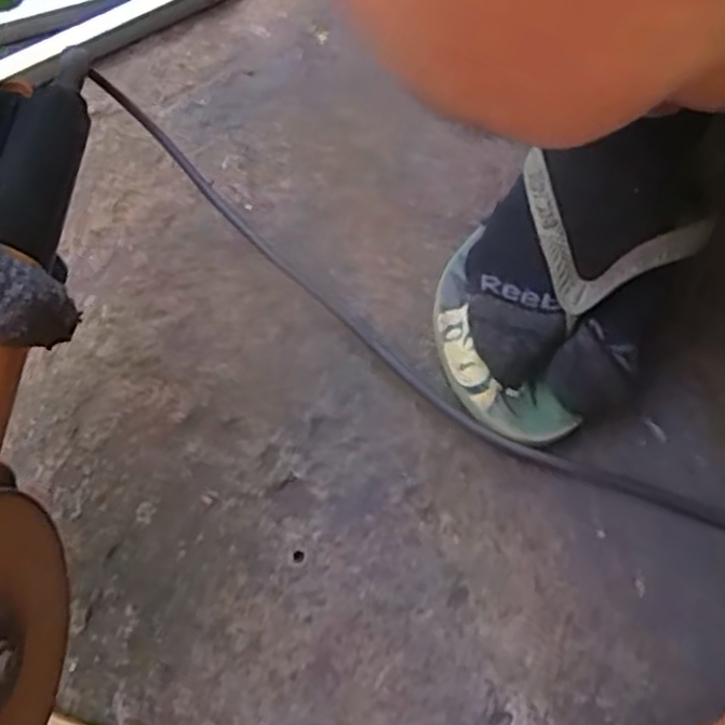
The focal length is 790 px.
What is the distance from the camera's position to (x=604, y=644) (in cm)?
37.6

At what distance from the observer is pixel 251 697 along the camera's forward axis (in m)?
0.373

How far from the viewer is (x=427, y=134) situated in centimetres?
50.0

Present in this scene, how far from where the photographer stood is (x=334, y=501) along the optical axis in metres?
0.407

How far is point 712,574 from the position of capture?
1.267 ft

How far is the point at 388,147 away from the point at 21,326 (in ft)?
0.920

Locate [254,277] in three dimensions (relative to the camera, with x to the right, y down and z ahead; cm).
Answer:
(-6.4, -5.2, 45.8)

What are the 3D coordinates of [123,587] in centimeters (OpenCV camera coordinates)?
(-11.4, 10.2, 39.4)

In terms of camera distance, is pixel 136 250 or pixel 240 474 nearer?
pixel 240 474

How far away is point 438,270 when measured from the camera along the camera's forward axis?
0.456 m

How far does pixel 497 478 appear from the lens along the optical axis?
408 millimetres

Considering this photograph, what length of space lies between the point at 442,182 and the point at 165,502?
0.813 ft

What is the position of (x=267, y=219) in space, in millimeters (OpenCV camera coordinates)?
(-59, -90, 476)

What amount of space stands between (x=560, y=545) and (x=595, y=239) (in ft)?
0.490

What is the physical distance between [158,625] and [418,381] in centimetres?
17.1

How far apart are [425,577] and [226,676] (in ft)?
0.321

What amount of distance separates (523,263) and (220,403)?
0.177m

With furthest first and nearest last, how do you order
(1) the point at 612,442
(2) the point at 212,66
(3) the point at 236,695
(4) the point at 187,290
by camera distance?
(2) the point at 212,66, (4) the point at 187,290, (1) the point at 612,442, (3) the point at 236,695

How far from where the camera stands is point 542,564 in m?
0.391

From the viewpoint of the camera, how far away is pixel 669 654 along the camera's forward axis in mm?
373

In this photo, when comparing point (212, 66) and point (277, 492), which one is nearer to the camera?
point (277, 492)

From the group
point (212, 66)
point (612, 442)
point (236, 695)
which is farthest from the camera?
point (212, 66)
